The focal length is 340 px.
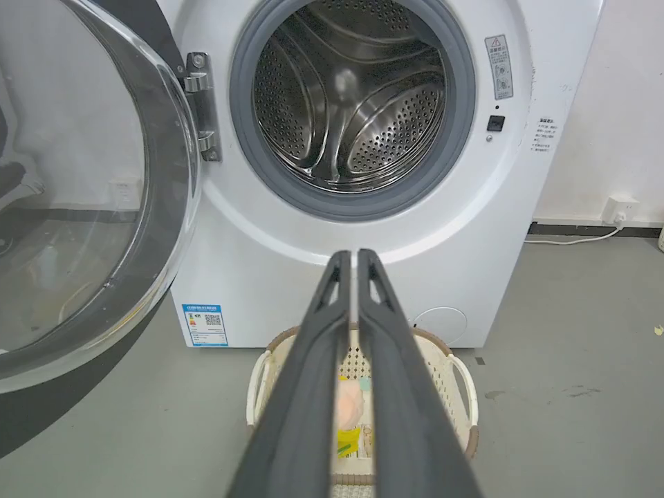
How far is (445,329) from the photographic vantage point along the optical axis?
65.6 cm

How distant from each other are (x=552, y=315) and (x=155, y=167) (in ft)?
2.989

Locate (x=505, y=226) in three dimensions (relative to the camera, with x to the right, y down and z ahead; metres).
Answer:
(0.282, -0.036, 0.527)

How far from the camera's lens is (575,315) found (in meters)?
0.813

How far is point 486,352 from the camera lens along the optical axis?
28.36 inches

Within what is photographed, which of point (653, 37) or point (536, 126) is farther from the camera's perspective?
point (653, 37)

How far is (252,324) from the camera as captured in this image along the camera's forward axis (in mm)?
649

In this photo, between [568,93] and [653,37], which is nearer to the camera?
[568,93]

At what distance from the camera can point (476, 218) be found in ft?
1.709

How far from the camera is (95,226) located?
0.308m

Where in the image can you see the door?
(48, 207)

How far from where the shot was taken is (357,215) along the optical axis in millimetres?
548

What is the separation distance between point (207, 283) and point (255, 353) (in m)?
0.199

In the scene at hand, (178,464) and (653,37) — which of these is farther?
(653,37)

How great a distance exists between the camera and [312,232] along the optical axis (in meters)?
0.562

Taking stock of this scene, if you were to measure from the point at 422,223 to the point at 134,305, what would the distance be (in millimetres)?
410

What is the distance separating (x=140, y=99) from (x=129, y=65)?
0.028m

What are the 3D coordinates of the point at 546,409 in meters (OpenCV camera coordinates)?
(0.405, 0.306, 0.603)
